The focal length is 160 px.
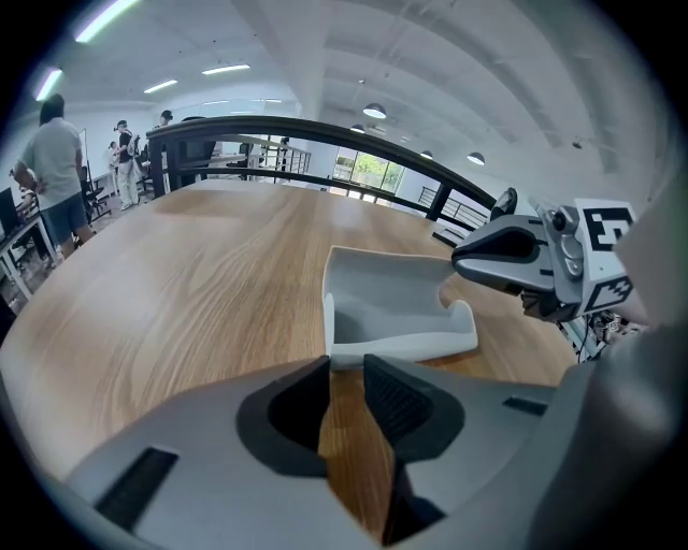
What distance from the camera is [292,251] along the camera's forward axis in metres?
0.23

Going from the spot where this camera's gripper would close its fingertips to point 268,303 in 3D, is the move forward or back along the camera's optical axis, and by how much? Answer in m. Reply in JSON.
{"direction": "forward", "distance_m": 0.038}

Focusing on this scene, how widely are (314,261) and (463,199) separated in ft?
19.62

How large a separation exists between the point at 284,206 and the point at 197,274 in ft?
0.89

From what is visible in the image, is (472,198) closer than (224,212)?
No

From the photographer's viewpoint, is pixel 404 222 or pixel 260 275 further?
pixel 404 222

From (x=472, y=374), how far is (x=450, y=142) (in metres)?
7.52

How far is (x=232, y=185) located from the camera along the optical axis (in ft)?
1.49

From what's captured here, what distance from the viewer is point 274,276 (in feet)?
0.59

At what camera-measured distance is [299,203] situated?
0.41 metres

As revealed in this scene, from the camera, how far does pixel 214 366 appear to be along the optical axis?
0.299 ft

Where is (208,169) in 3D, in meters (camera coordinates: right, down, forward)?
(-0.646, -0.511, 0.550)

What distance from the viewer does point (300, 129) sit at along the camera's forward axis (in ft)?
1.67

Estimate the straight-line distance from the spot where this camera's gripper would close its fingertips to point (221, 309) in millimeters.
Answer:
125

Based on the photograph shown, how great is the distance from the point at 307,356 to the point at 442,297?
20.8cm

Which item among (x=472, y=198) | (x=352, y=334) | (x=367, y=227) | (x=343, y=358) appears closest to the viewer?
(x=343, y=358)

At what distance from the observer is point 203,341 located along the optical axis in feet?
0.34

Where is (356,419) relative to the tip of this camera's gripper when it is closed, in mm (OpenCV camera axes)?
(1, 43, -23)

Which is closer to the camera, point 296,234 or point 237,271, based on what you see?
point 237,271

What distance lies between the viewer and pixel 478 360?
139mm

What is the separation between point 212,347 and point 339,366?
101 mm

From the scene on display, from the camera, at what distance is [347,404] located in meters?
0.10

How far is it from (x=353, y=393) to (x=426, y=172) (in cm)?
89.2

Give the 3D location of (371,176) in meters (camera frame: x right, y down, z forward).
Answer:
(1.032, -3.707, 5.419)

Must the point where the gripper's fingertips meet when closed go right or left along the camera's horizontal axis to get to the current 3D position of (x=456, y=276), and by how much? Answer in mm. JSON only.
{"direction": "right", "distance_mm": 218}

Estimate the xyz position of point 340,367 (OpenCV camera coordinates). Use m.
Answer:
(-0.002, 0.068, 0.110)

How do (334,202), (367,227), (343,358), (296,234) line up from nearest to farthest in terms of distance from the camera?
1. (343,358)
2. (296,234)
3. (367,227)
4. (334,202)
